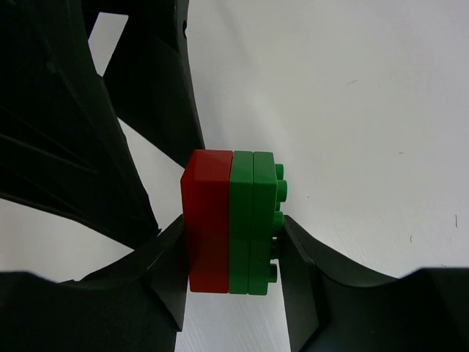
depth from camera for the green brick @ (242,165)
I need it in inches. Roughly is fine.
5 in.
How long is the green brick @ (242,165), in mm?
69 mm.
